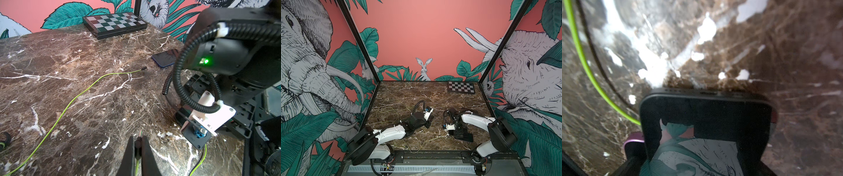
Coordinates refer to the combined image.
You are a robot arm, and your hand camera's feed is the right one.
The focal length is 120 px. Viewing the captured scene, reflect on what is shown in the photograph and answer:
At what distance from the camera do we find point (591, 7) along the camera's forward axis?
0.163ft

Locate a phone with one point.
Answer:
(704, 111)

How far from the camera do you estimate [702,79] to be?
0.065 meters

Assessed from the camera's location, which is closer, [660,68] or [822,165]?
[660,68]

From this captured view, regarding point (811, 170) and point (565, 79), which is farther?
point (811, 170)

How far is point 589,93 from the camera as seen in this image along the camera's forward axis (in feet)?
0.230

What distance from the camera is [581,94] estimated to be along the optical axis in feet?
0.231

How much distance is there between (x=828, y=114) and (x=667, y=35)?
97 mm

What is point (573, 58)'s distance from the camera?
0.060 metres

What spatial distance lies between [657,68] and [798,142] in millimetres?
102

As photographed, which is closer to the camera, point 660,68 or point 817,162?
point 660,68

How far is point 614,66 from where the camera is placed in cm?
6.2

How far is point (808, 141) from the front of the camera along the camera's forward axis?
0.085m

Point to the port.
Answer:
(706, 93)

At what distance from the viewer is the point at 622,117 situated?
0.079 m

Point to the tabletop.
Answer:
(799,59)

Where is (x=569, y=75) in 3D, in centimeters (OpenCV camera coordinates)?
(-7.9, -0.7, 6.4)

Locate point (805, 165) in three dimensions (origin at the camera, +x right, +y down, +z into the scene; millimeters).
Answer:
(79, 56, 97)

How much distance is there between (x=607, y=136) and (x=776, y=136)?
12.6 cm

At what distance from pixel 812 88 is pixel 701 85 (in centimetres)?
5.6
